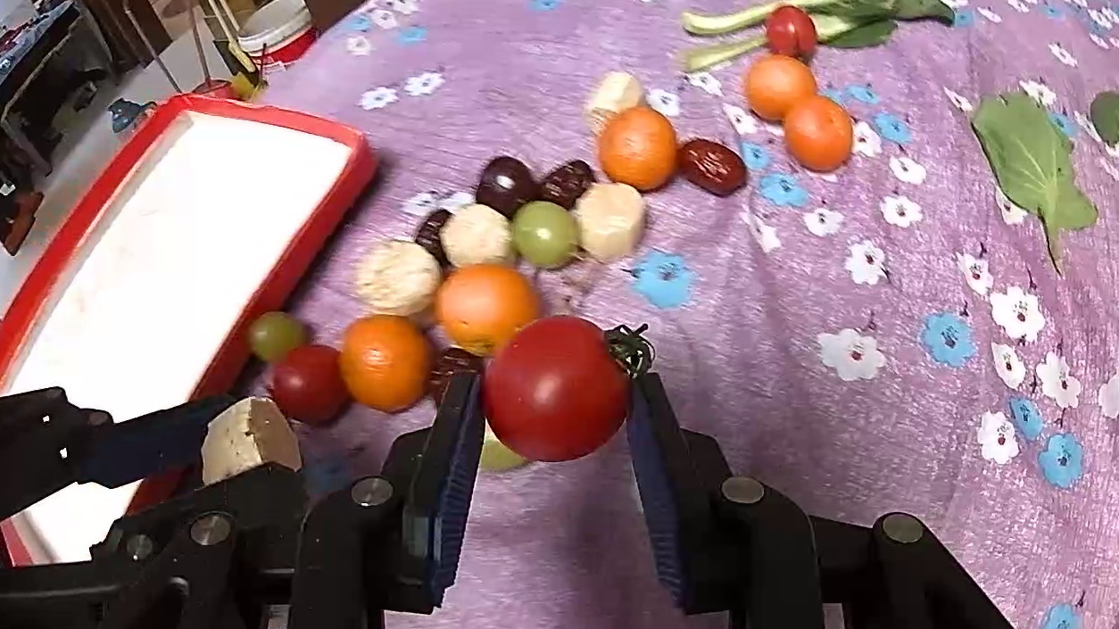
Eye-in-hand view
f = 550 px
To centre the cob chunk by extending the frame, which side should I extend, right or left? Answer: left
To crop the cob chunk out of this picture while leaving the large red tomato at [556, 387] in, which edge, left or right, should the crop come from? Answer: left
